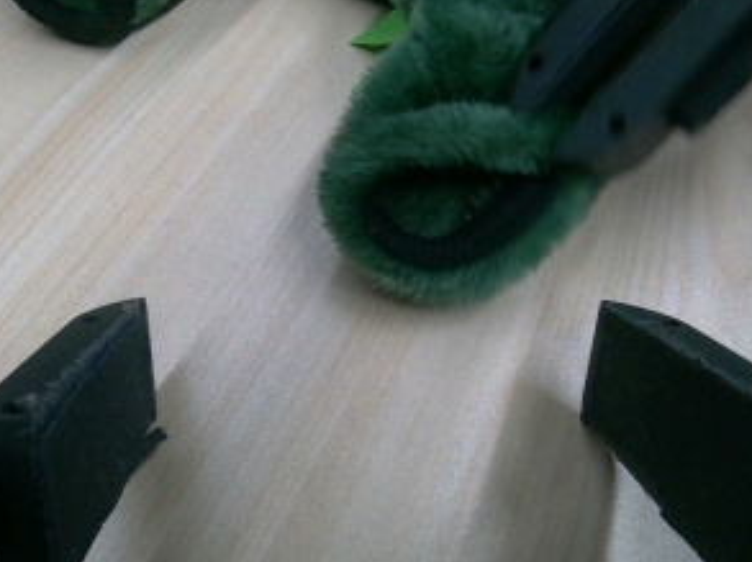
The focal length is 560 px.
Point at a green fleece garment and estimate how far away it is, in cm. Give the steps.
Position in the image: (432, 121)
Edges: (329, 147), (550, 147)
Size in pixels = 550 - 329 = 221 px
True size ≈ 4.0 cm
Distance from the camera = focal length × true size / size in pixels = 560 × 4.0 / 221 = 10.1 cm
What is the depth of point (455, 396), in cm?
10.5
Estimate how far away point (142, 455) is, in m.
0.097
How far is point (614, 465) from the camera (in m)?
0.099
